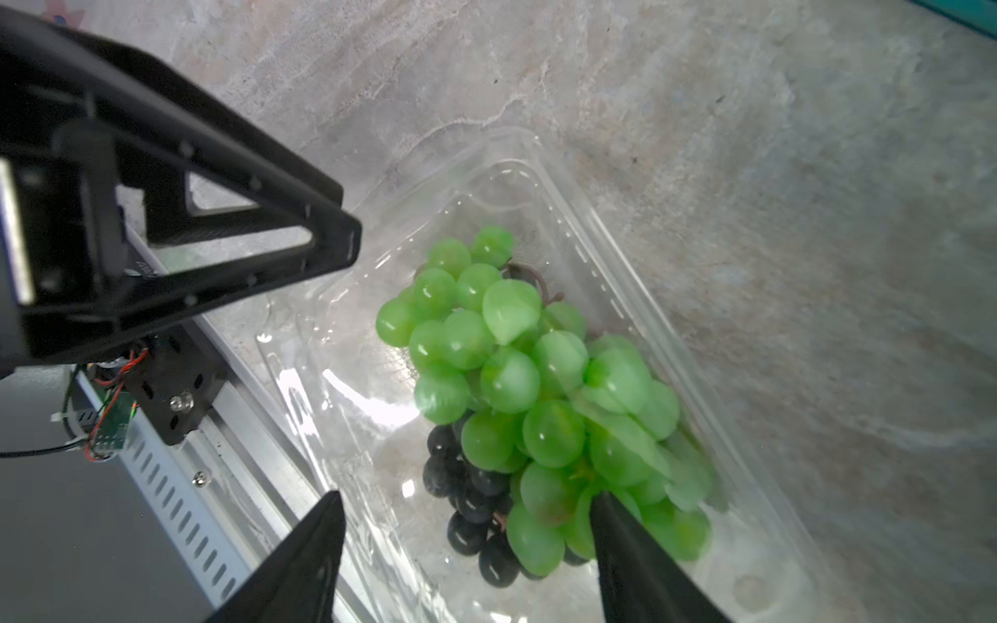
### how far left-right is the container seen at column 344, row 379 relative to the hand
Tell me briefly.
Estimate: 8.9cm left.

### In the direction the gripper is pointing, how far off is the container? Tell me briefly.
11.9cm along the approach axis.

